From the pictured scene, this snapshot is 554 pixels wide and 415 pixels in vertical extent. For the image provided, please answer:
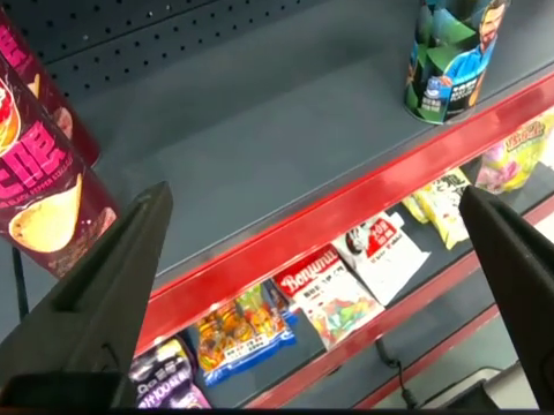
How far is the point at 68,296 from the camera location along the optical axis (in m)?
0.08

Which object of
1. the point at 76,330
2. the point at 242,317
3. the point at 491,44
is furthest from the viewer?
the point at 242,317

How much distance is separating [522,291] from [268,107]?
342 mm

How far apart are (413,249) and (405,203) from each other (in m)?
0.12

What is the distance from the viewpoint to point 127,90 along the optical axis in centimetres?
46.9

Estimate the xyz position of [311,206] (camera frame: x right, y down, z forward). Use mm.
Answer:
(30, 0, 315)

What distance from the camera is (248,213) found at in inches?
12.52

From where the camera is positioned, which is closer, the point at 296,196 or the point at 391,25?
the point at 296,196

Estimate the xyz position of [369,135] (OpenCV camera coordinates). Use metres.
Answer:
(0.089, -0.068, 0.355)

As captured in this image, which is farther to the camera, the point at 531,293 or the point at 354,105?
the point at 354,105

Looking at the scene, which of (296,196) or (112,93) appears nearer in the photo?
(296,196)

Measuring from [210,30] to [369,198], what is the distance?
1.058 feet

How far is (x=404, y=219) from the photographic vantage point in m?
0.79

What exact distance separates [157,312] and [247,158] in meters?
0.16

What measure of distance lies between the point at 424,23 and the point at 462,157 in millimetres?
133

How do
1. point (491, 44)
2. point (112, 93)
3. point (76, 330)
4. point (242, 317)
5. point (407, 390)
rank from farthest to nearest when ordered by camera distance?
point (407, 390) > point (242, 317) > point (112, 93) > point (491, 44) > point (76, 330)

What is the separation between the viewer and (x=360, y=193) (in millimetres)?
326

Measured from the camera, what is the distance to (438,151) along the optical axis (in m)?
0.35

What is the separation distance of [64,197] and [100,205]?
0.03m

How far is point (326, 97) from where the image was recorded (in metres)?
0.40

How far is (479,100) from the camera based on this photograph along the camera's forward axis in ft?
1.19

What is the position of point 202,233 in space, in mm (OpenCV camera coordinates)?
(-60, 21, 313)

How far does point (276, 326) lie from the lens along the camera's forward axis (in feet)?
2.14
